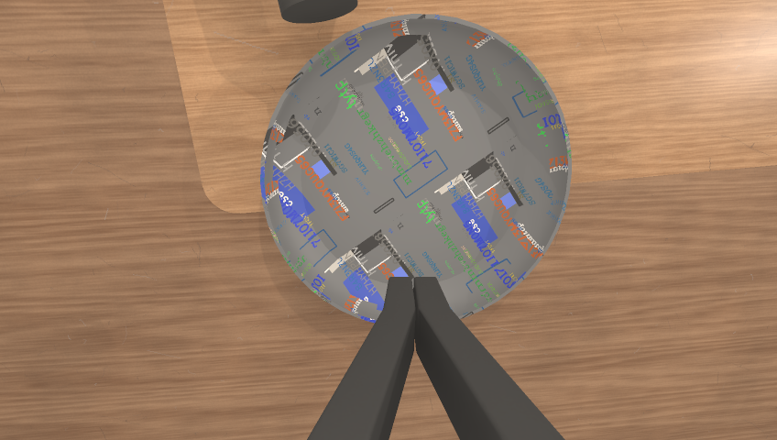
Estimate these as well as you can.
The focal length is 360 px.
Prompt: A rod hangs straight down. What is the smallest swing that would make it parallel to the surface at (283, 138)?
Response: about 42 degrees

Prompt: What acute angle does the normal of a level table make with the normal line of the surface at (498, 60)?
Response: about 51 degrees

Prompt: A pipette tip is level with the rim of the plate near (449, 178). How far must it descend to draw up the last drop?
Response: about 1.7 cm

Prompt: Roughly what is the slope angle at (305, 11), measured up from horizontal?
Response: about 90 degrees

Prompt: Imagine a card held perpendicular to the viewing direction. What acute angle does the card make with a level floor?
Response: about 16 degrees

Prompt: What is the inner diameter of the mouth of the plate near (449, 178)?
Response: about 14.6 cm

